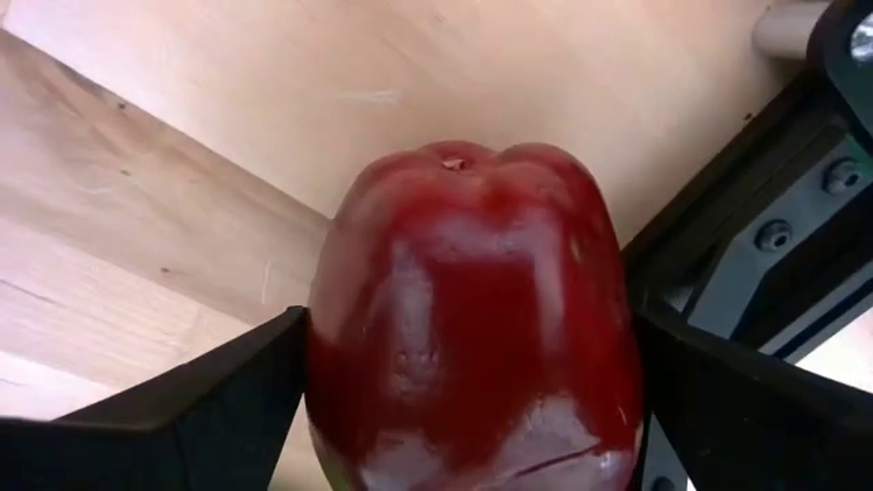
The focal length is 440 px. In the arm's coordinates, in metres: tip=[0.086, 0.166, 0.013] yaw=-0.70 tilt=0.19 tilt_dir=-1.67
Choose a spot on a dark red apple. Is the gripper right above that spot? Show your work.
Dark red apple: pixel (471, 319)
Where the gripper would land: (476, 324)
Gap right in the picture ≈ -0.008 m
Gap up in the picture ≈ 0.023 m
Picture right, in the arm's axes = (cos(yaw), sin(yaw)) = (cos(-0.70), sin(-0.70)) = (0.765, -0.644)
Picture up, in the arm's axes = (-sin(yaw), cos(yaw)) = (0.644, 0.765)
Move = gap right · picture right + gap up · picture up = -0.008 · (0.765, -0.644) + 0.023 · (0.644, 0.765) = (0.009, 0.023) m
Goal = tip + move = (0.086, 0.166) + (0.009, 0.023) = (0.095, 0.189) m
Distance to move = √(0.009² + 0.023²) = 0.025 m
Lined up (within 0.02 m)? 0.025 ≥ 0.02, so no
